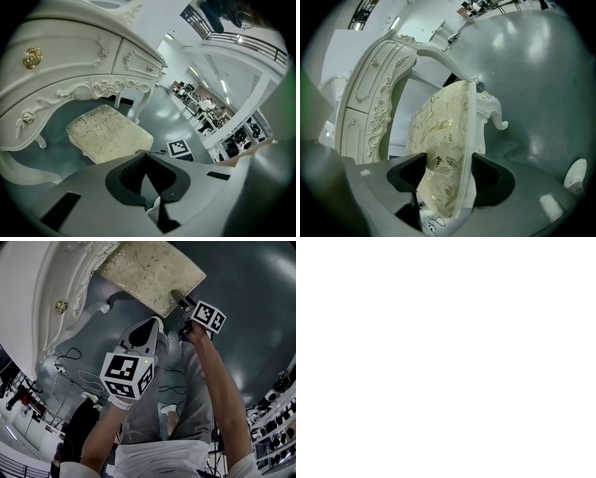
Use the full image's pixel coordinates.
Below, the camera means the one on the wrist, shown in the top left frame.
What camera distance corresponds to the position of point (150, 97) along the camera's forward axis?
0.67m

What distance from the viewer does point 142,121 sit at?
1050mm

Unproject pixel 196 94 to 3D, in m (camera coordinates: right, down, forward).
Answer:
(4.000, -1.928, 4.780)

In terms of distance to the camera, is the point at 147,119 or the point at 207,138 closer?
the point at 147,119

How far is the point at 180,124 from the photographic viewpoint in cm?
156.8

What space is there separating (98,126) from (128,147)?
6.33 inches

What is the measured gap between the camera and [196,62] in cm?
316.7

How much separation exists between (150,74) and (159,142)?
80.2 centimetres

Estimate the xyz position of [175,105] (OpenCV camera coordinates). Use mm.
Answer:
(1082, -506, 2535)

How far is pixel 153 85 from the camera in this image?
579 millimetres

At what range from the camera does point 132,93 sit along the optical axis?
1.17 metres

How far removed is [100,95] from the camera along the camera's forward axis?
0.21 m

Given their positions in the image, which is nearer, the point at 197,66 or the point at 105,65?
the point at 105,65

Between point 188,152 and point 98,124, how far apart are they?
352mm

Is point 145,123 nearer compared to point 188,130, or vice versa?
point 145,123

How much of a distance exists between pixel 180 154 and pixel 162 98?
242.7 cm

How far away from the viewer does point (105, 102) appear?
3.152 feet
